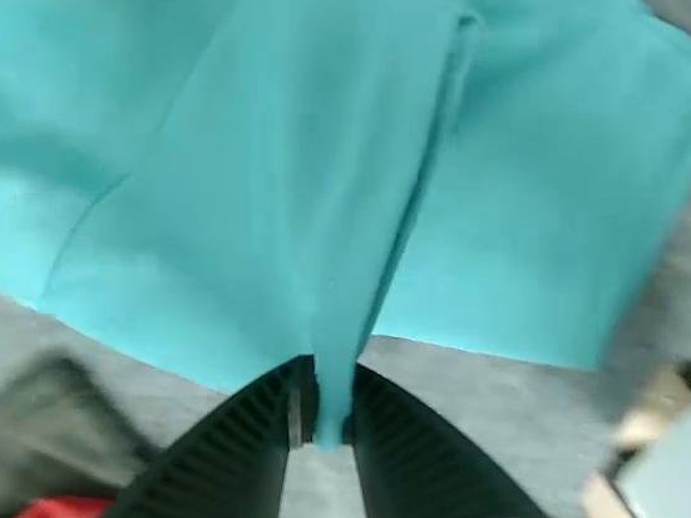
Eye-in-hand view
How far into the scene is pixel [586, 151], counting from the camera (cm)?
18.1 cm
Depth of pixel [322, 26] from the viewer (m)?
0.170 m
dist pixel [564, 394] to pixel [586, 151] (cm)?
9.9 cm
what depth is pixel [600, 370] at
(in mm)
221 mm
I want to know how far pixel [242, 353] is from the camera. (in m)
0.196 m
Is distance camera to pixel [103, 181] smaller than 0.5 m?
Yes
